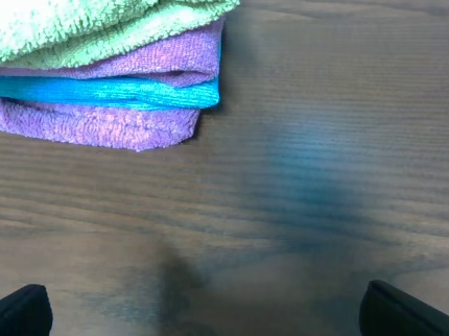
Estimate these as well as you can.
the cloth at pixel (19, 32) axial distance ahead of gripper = 8 centimetres
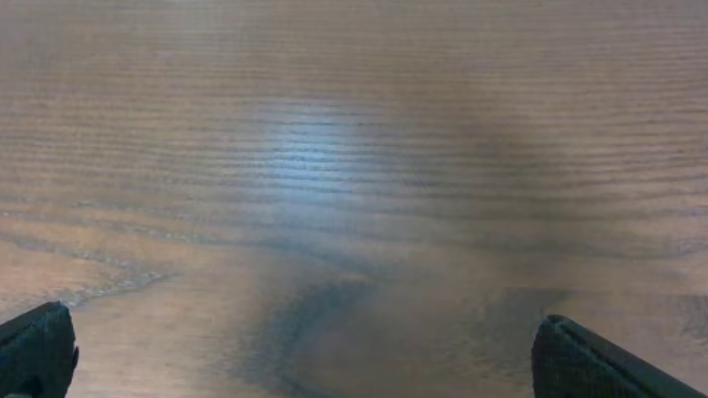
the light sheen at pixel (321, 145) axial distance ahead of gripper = 14 centimetres
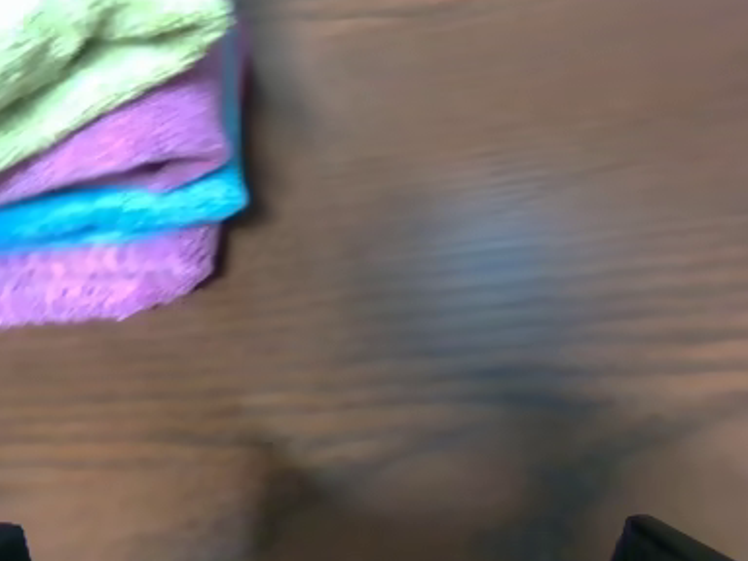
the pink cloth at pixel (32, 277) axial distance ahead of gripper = 13 centimetres
